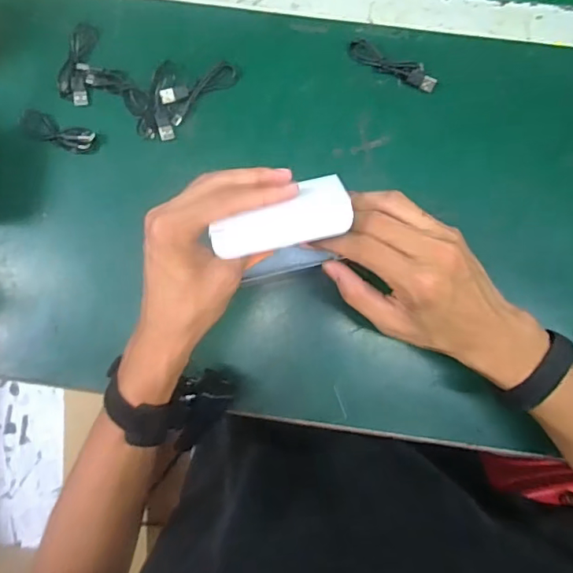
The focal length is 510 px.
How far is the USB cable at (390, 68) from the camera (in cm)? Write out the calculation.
Endpoints: (348, 47), (437, 84)
Real size ≈ 9.4 cm
Apparent size = √((437 - 348)² + (84 - 47)²) = 96 px
Depth = focal length × real size / apparent size = 510 × 9.4 / 96 = 49.9 cm
